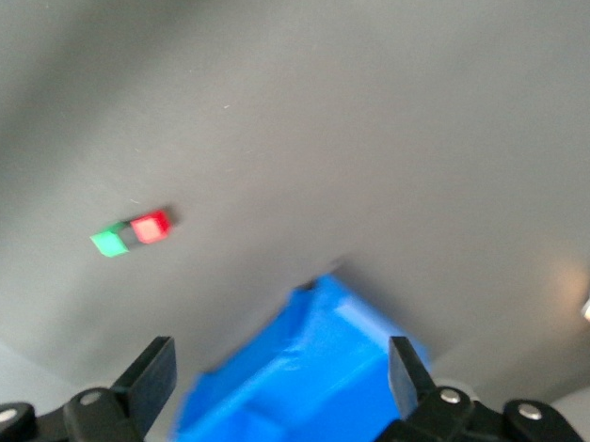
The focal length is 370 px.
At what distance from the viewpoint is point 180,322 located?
661 millimetres

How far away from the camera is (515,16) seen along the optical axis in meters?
0.467

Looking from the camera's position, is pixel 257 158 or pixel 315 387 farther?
pixel 315 387

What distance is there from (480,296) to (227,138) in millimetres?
519

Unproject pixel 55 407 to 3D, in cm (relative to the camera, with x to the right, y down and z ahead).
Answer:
(-49.2, 38.3, 74.5)

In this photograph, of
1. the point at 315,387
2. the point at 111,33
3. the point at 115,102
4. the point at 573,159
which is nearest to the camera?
the point at 111,33

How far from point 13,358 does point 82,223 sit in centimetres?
34.1

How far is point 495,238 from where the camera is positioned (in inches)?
23.73

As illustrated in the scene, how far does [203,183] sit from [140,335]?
327 mm

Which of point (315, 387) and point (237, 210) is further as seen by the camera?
point (315, 387)

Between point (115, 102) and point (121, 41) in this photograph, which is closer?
point (121, 41)

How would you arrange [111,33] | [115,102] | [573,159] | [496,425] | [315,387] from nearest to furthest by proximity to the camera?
[496,425]
[111,33]
[115,102]
[573,159]
[315,387]

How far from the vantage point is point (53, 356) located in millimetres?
690

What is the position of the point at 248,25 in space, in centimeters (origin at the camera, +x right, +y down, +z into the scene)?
(-5.9, -25.1, 46.7)

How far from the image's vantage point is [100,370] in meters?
0.708

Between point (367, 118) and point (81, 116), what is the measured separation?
0.403m

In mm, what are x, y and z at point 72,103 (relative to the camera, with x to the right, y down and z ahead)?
(-307, -162, 503)

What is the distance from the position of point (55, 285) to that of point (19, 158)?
8.78 inches

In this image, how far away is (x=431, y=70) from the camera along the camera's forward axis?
492 mm

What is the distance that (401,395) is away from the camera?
0.129 metres

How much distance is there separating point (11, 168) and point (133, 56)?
256 millimetres

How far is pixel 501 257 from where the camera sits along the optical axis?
61.8 cm

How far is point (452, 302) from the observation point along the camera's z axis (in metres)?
0.656
